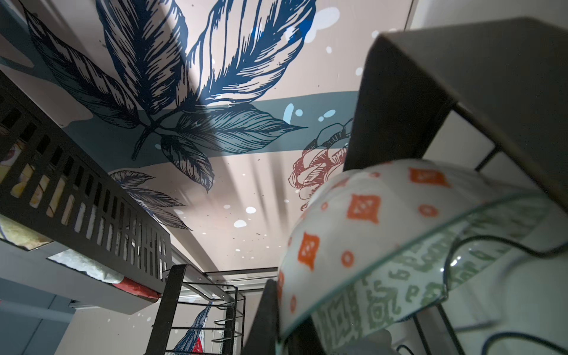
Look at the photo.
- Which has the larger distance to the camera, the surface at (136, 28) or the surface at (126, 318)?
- The surface at (126, 318)
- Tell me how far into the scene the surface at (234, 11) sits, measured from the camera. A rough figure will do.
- Roughly 19 cm
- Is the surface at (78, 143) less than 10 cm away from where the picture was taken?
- Nope
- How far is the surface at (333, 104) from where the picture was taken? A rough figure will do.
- Roughly 26 cm
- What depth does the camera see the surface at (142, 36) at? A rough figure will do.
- Roughly 21 cm
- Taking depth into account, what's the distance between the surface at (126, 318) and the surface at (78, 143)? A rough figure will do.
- Roughly 70 cm
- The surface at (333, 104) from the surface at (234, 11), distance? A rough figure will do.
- Roughly 15 cm
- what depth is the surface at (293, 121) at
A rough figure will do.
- Roughly 28 cm
